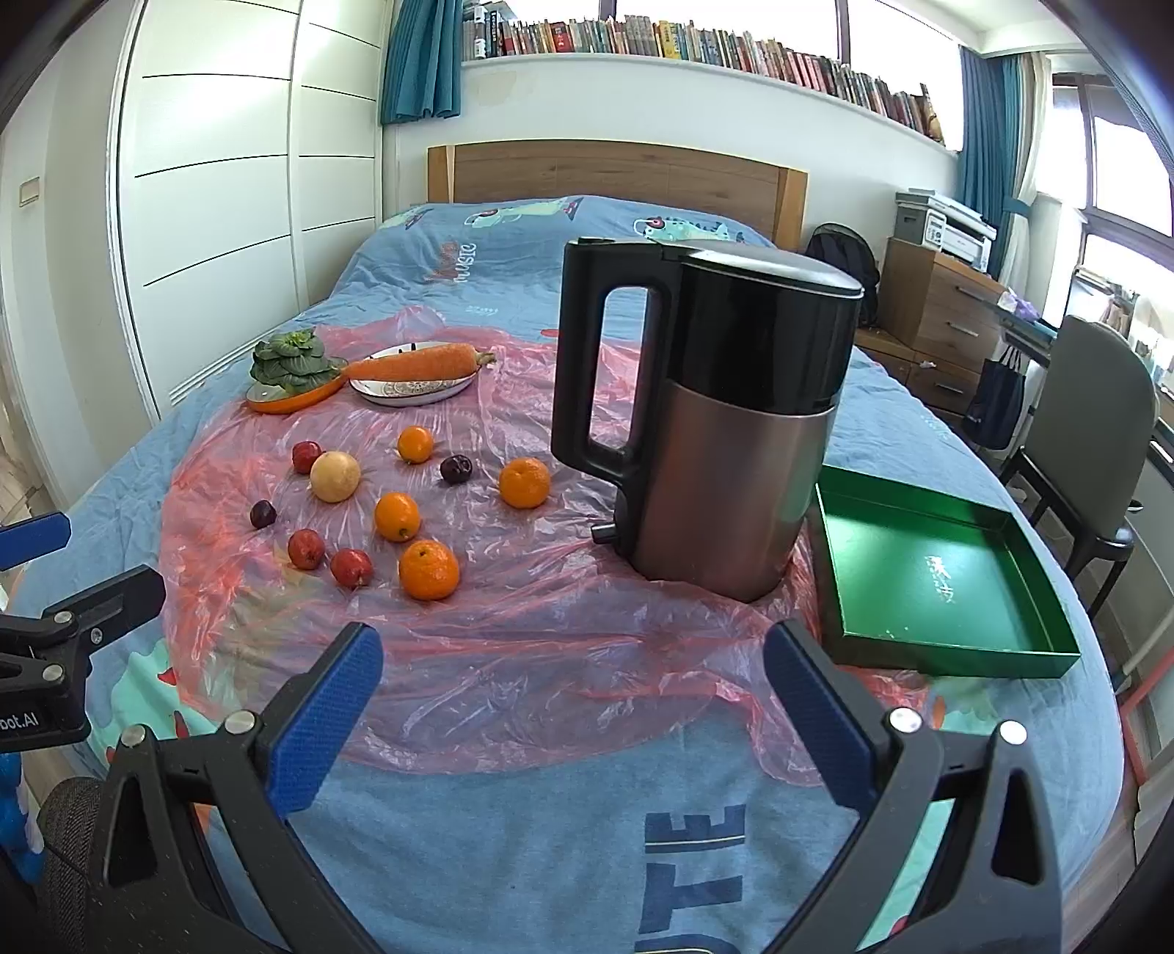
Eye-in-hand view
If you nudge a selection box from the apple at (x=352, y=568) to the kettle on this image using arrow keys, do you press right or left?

Right

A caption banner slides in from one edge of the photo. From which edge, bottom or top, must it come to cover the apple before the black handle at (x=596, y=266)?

Bottom

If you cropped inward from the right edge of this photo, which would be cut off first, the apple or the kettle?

The kettle

